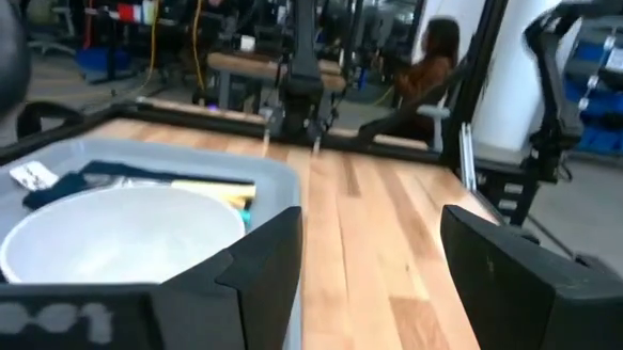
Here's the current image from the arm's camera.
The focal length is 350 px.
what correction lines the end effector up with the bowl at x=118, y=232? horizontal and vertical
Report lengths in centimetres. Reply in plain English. Needs 20.6 centimetres to the left and 10.3 centimetres down to point at the bowl at x=118, y=232.
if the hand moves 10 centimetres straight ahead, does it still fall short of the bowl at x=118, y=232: Yes
